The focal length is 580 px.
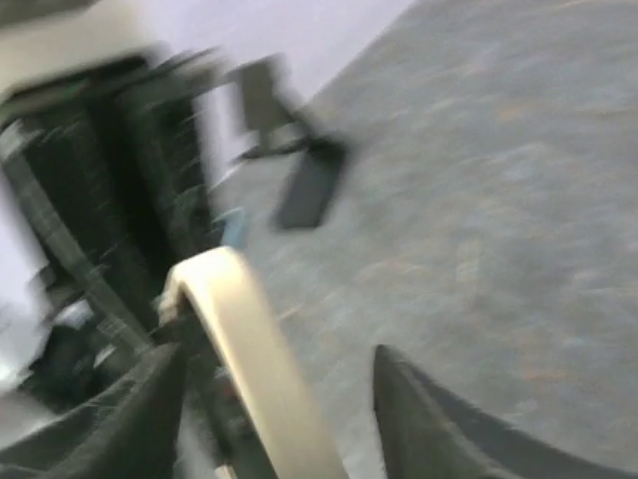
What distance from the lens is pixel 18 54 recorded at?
16.6cm

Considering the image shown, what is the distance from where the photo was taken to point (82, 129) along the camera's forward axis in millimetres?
166

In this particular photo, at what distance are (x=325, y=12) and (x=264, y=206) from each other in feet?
0.923

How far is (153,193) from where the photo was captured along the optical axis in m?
0.185

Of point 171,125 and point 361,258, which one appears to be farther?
point 361,258

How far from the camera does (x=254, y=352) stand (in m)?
0.109

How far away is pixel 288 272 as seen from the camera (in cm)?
59.7

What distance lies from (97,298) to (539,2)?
1.855 feet

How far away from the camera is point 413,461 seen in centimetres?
10.4

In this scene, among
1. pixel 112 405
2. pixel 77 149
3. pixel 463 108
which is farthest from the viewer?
pixel 463 108

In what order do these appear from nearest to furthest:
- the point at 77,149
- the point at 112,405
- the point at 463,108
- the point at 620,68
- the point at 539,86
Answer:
the point at 112,405
the point at 77,149
the point at 620,68
the point at 539,86
the point at 463,108

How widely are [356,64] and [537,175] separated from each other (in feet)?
1.077

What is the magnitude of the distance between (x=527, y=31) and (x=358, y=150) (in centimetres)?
20.0

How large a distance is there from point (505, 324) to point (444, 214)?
128 millimetres

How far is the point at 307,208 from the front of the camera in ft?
2.052

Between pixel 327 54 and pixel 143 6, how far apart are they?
0.248 m

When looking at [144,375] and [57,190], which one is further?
[57,190]

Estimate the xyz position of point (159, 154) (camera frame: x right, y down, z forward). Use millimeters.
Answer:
(-50, -26, 179)

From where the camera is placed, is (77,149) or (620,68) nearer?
(77,149)

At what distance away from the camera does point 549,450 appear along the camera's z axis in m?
0.082

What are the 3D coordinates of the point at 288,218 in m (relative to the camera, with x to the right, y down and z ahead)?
(-0.034, -0.022, 0.635)

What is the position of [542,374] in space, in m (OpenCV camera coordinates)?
(0.151, 0.092, 0.394)

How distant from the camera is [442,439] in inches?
3.40
